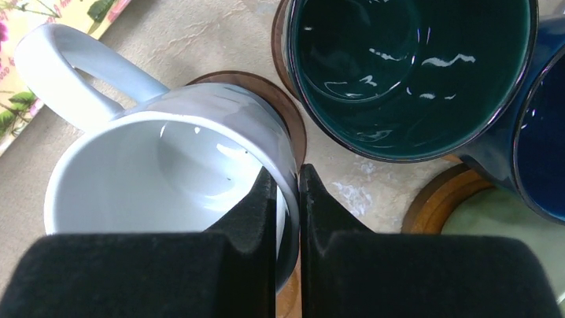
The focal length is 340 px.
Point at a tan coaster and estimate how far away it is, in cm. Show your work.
Location: (459, 182)
Edge pixels: (426, 184), (451, 212)
Apparent span = sqrt((451 - 426)^2 + (212 - 184)^2) = 38 px
Physical span: about 2.4 cm
Distance = focal length * physical span / apparent span = 340 * 2.4 / 38 = 21.5 cm
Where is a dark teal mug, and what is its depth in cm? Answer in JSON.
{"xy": [408, 31], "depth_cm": 19.0}
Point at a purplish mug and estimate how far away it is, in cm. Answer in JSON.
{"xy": [157, 171], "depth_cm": 16.7}
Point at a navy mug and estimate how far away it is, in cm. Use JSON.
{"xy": [544, 153], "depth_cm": 19.1}
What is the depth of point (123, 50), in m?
0.19
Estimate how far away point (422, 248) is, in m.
0.03
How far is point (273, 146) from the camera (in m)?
0.12
